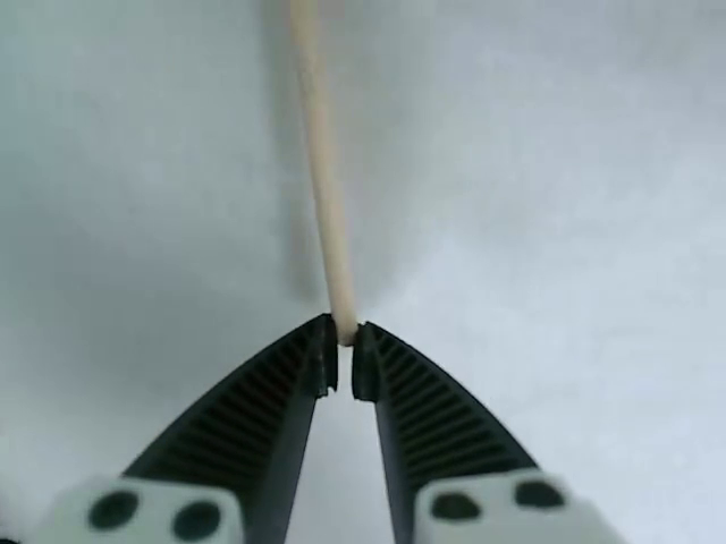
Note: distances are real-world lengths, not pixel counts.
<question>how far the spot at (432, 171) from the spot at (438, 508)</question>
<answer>My estimate is 7.1 cm.</answer>
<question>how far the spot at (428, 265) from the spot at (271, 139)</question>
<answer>My estimate is 4.8 cm.</answer>
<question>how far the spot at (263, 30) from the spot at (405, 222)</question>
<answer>My estimate is 5.2 cm.</answer>
